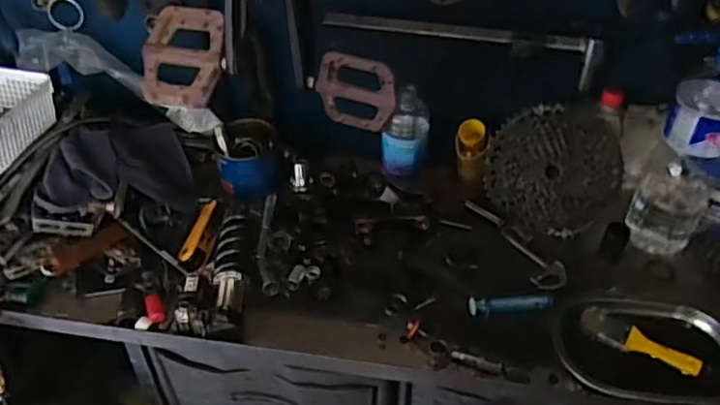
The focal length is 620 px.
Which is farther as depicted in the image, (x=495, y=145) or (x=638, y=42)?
(x=495, y=145)

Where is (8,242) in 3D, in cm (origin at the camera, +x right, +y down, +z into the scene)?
(-49.1, 5.6, 86.9)

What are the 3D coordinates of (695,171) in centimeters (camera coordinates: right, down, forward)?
(47.8, -4.3, 88.6)

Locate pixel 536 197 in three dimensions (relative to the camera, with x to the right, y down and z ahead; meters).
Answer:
(0.259, -0.008, 0.911)

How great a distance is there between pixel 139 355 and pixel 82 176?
0.869 ft

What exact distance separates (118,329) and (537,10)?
69.8cm

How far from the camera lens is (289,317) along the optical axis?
815 mm

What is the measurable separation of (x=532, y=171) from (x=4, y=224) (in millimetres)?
740

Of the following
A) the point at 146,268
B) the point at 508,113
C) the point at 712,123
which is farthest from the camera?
the point at 508,113

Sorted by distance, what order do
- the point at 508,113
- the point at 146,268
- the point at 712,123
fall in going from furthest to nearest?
1. the point at 508,113
2. the point at 146,268
3. the point at 712,123

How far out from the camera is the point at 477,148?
96.1cm

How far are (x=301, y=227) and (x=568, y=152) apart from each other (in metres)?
0.403

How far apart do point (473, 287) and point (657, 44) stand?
418 mm

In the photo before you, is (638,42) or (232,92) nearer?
(638,42)

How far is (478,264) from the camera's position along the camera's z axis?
0.870 meters

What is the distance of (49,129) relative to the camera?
38.30 inches

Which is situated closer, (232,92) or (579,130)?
(579,130)

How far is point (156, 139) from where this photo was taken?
951mm

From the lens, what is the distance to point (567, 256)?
2.985ft

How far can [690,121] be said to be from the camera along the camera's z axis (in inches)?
30.75

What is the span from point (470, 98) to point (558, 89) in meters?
0.127

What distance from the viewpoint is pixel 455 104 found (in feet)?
3.104

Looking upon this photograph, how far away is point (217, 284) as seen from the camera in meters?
0.819
